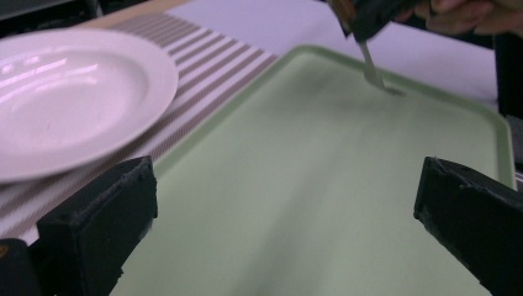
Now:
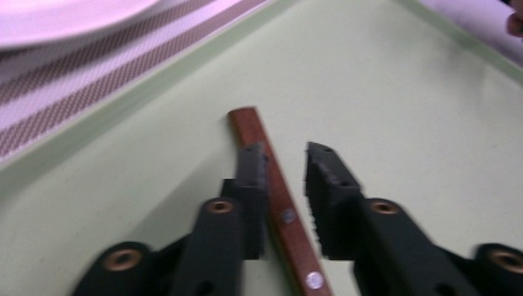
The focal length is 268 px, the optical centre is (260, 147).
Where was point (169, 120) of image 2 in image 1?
[172, 188]
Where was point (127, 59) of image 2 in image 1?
[146, 153]
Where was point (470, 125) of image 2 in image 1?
[412, 152]
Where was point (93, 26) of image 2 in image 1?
[123, 142]
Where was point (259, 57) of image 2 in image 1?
[233, 133]
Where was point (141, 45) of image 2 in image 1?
[154, 141]
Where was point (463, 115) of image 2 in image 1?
[405, 145]
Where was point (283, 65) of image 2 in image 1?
[251, 136]
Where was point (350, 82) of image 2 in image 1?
[304, 137]
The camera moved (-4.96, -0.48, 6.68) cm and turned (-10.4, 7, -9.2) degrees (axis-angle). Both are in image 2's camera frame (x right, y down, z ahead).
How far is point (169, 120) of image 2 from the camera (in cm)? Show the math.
Match in image 1: (172, 188)
Lens distortion: small
Without the rotation = (172, 188) rotated by (10.4, -7, 9.2) degrees = (133, 122)
Shift in x = 133 - 169 = -36 px
Pixels from centre = 133 - 260 = -127 px
Depth = (focal length × move right - pixels from centre × move ahead) / shift = (268 × (-4.96) - (-127) × 6.68) / (-36) = (-1329.28 - (-848.36)) / (-36) = -480.92 / (-36) = 13.4 cm
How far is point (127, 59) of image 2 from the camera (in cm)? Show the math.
Match in image 1: (146, 153)
Lens distortion: small
Without the rotation = (146, 153) rotated by (10.4, -7, 9.2) degrees = (107, 80)
Shift in y = 80 - 59 = 21 px
Pixels from centre = 80 - 147 = -67 px
Depth = (focal length × move down - pixels from centre × move ahead) / shift = (268 × (-0.48) - (-67) × 6.68) / 21 = (-128.64 - (-447.56)) / 21 = 318.92 / 21 = 15.2 cm
